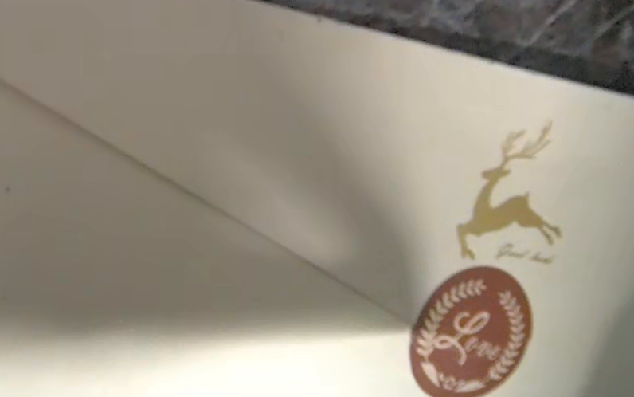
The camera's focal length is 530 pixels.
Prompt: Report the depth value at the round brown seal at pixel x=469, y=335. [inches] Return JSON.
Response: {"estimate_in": 5.1}

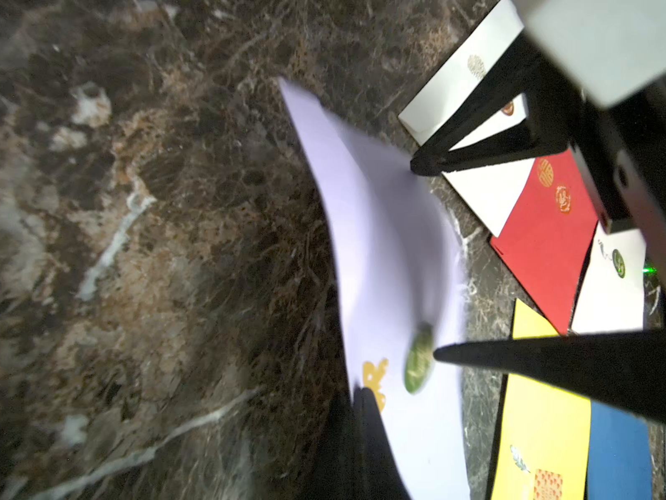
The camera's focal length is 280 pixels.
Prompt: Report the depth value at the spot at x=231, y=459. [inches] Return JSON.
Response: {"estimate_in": 4.6}

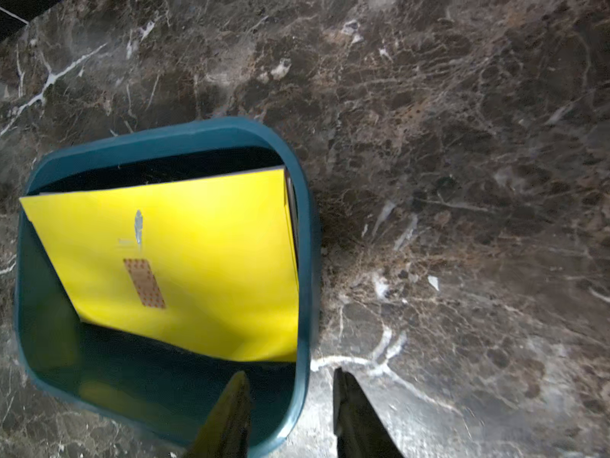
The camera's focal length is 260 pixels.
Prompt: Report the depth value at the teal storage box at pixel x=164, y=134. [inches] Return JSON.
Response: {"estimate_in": 5.6}

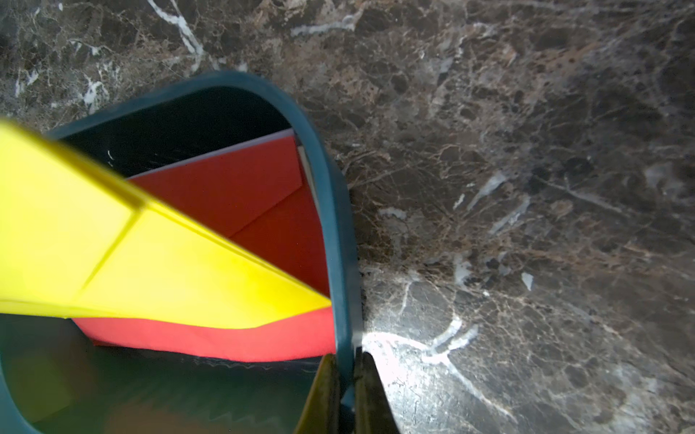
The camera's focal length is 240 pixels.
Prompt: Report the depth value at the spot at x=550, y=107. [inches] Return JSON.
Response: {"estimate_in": 4.6}

